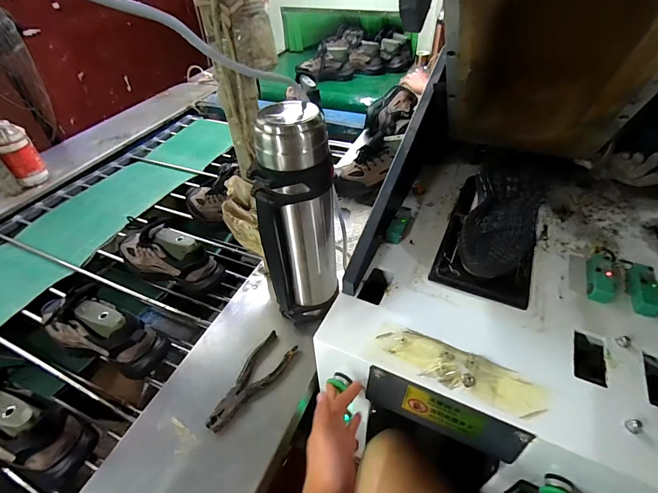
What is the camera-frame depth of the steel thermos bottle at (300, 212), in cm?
58.8
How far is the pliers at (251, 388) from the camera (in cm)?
60.5
